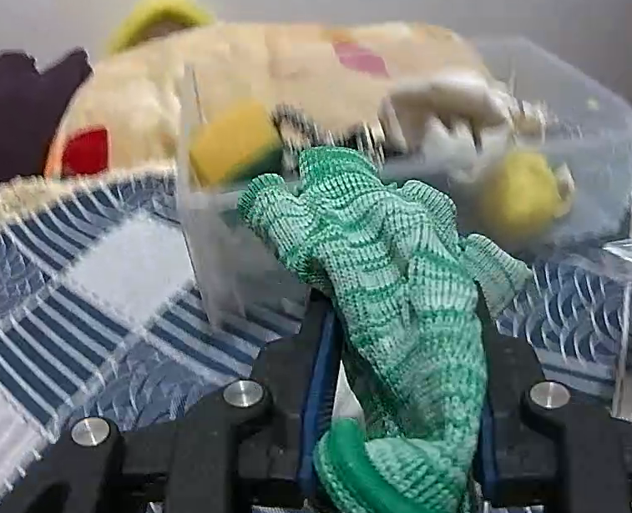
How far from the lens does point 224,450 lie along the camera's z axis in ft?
0.234

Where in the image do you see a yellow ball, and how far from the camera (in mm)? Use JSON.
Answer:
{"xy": [516, 189], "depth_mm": 235}

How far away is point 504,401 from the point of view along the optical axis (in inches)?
3.13

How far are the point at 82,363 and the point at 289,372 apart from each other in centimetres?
18.5

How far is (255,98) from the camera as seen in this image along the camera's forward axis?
67.4 cm

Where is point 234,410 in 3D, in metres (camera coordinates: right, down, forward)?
(-0.014, 0.025, 0.079)

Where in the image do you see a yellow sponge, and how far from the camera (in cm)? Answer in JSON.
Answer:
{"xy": [235, 148], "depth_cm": 21.0}

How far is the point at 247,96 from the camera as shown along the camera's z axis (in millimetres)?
676

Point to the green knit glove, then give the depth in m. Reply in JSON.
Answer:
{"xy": [399, 289], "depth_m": 0.108}

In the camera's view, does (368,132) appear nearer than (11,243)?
Yes

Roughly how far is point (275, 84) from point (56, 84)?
353 millimetres

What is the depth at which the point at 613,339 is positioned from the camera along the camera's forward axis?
21.9 cm

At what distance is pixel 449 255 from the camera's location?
112 mm

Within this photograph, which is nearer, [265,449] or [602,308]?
[265,449]

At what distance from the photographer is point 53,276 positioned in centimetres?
28.0

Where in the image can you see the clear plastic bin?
[599,131]

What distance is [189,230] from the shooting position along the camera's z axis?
20.7cm

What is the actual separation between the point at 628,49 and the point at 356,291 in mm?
2387

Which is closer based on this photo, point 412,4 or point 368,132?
point 368,132

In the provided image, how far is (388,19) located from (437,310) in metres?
1.658

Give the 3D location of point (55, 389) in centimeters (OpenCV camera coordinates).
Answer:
(-12.8, 6.8, 22.2)
